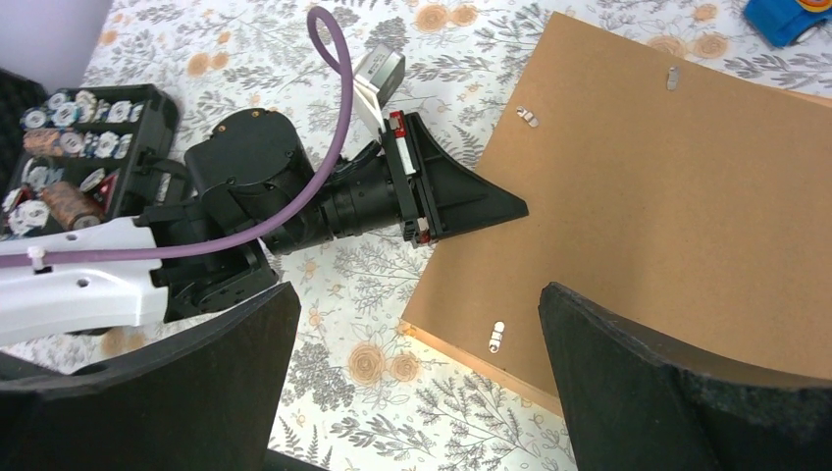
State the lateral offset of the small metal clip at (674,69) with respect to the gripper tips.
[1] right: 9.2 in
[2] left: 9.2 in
[1]
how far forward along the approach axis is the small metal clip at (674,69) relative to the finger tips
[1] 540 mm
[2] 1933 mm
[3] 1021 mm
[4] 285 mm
[4]
